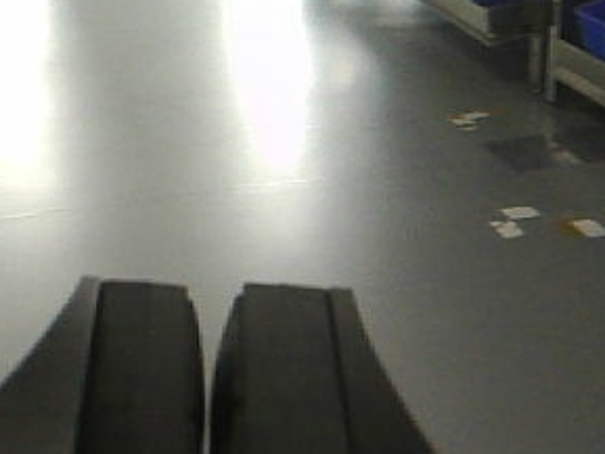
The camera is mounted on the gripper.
<question>The point at column 178, row 189 is how far from the camera? Roughly is fine.</question>
<answer>2.2 m</answer>
<question>The point at column 384, row 134 is how far from the camera? Roughly is fine.</question>
<answer>2.5 m</answer>
<question>The point at column 369, row 440 is how far from the camera? Roughly is fine.</question>
<answer>0.1 m</answer>
<question>The point at column 373, row 373 is how far from the camera? Roughly is fine.</question>
<answer>0.1 m</answer>
